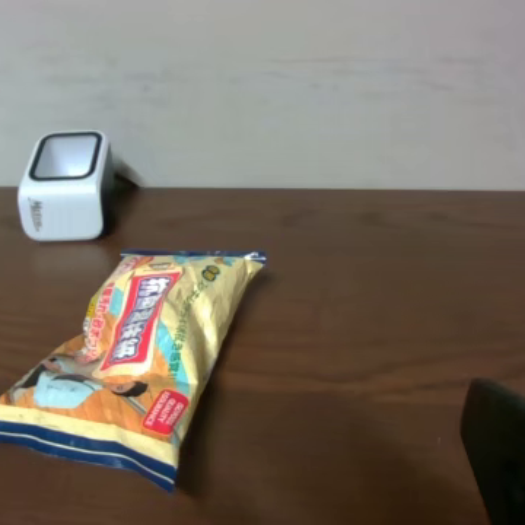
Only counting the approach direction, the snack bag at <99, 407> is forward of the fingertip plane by 13 centimetres.
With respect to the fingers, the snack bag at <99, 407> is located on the left.
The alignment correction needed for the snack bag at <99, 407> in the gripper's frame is 6 centimetres left and 11 centimetres down.
